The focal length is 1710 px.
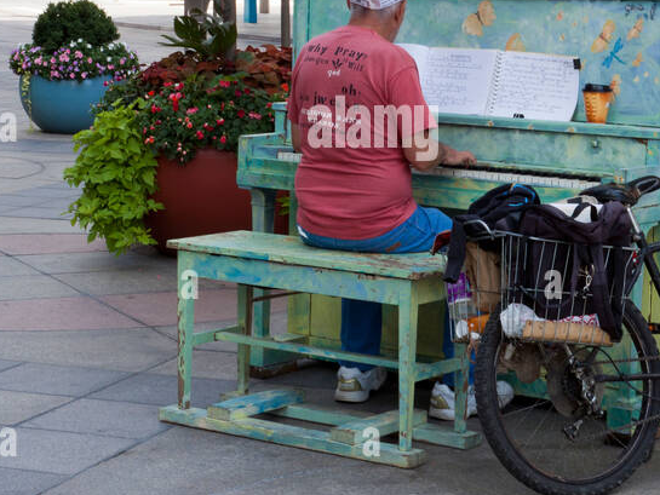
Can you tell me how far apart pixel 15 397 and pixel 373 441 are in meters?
1.49

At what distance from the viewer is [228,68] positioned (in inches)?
365

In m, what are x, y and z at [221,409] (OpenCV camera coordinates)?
(-0.38, 0.56, 5.99)

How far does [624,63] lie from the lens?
5890 millimetres

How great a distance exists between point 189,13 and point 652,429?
5.78 meters

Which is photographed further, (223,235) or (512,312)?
(223,235)

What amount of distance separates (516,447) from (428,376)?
53cm

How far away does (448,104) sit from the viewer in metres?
6.07

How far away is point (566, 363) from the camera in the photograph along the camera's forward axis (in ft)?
17.6

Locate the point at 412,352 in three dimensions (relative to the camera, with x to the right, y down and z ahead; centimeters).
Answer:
(26, 34, 549)

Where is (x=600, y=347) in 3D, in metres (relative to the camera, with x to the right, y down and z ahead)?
(0.83, 0.31, 5.27)

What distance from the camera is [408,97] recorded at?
5.62 meters

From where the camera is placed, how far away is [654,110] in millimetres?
5824

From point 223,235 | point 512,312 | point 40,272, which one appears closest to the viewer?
point 512,312

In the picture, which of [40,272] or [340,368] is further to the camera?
[40,272]

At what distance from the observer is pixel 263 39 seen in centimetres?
2926

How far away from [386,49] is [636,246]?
1.09 metres

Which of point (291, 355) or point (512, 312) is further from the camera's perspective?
point (291, 355)

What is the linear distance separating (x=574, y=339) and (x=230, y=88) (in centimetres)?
428

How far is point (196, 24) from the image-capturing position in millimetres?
9491

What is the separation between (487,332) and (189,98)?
4129 millimetres

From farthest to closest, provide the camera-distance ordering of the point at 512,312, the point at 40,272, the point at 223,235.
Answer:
1. the point at 40,272
2. the point at 223,235
3. the point at 512,312

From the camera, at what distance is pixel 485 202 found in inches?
209
